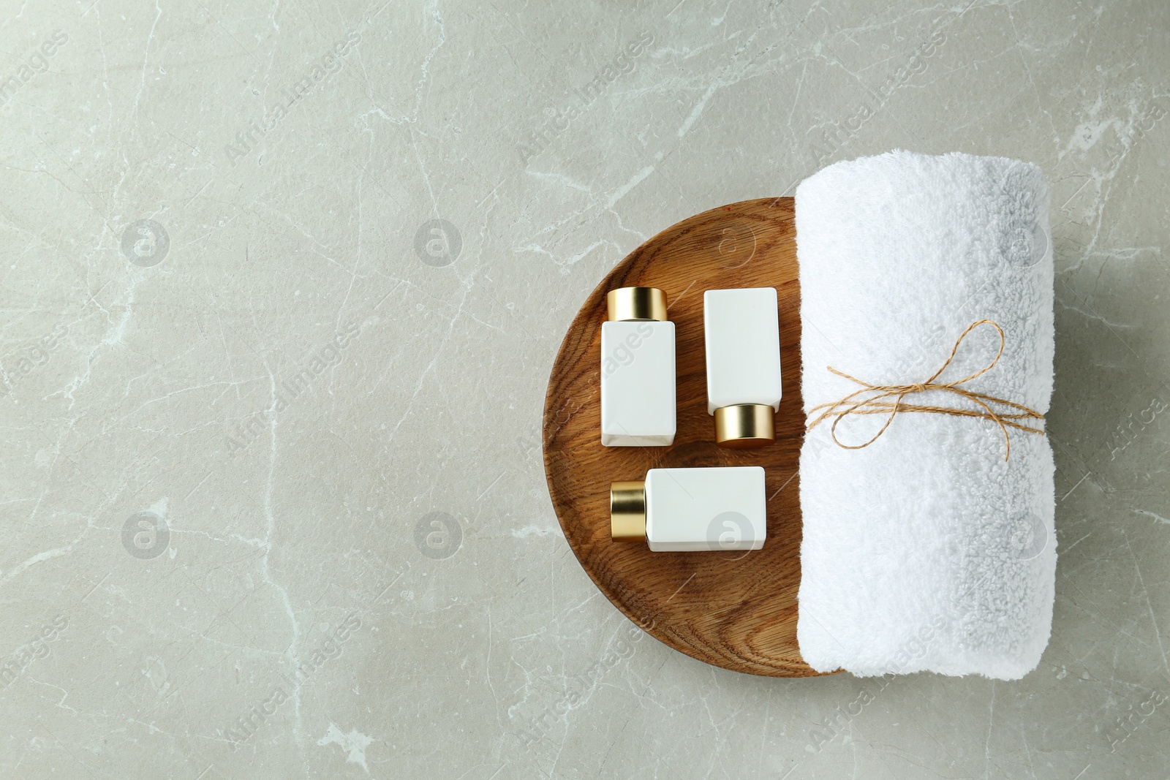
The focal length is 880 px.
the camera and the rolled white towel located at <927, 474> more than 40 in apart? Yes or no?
No.
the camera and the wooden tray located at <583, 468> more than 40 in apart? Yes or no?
No.
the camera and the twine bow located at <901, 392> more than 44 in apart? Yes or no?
No.
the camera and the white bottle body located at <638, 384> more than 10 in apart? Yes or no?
Yes.
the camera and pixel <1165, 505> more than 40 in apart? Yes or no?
No.
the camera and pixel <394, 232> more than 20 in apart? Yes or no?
Yes.
